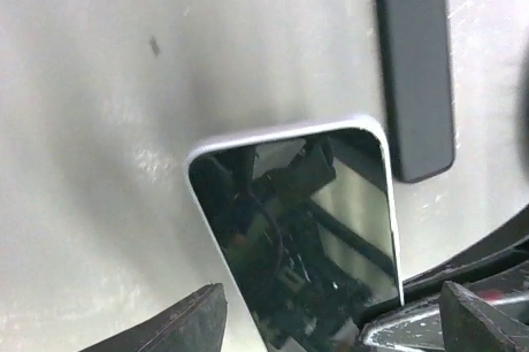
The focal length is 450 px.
How far from the tips of my gripper is the dark phone case at (412, 4)?
A. 0.030 m B. 0.270 m C. 0.130 m D. 0.062 m
-> B. 0.270 m
